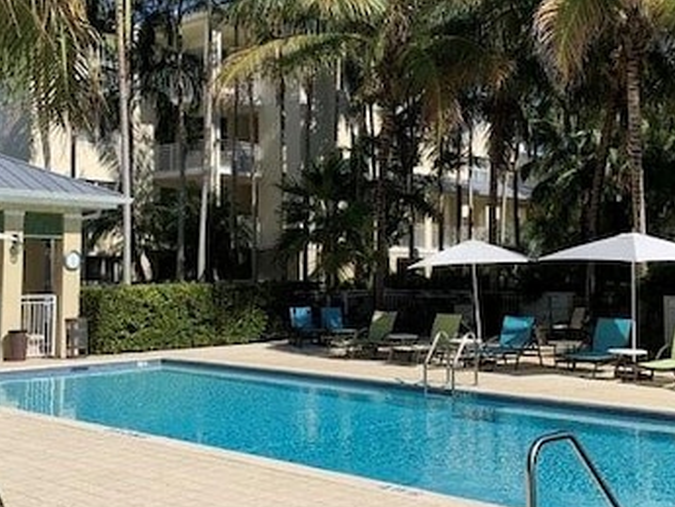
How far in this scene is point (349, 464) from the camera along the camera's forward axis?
11765 mm

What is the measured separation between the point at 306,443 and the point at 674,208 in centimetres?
1879

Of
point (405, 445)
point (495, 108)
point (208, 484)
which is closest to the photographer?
point (208, 484)

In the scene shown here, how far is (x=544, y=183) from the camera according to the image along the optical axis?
3772cm

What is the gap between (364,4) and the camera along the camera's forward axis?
73.3ft

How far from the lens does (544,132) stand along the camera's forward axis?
1514 inches

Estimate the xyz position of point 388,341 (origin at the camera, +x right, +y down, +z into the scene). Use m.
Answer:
(1.06, 1.86, 21.68)

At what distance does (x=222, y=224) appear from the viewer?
3532 centimetres

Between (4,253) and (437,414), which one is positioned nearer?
(437,414)

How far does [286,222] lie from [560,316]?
8959 mm

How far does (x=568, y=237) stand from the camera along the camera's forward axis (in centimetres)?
3272

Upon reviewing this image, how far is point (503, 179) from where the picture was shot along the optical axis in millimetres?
44448

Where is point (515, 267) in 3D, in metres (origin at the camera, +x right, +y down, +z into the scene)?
(5.06, 0.38, 29.55)

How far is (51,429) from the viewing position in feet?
38.6

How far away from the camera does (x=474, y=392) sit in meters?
16.4

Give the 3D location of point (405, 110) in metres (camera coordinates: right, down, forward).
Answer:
(2.05, -4.33, 30.78)

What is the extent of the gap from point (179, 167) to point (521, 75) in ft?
44.3

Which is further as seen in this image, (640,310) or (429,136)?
(429,136)

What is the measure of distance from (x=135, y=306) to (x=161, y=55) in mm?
13344

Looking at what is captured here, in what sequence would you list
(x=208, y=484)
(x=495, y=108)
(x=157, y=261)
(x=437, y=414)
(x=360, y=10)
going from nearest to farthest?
(x=208, y=484)
(x=437, y=414)
(x=360, y=10)
(x=495, y=108)
(x=157, y=261)

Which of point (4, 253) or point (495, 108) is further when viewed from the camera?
point (495, 108)

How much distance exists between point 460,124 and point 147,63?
10.9 m

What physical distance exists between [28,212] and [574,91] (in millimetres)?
13364
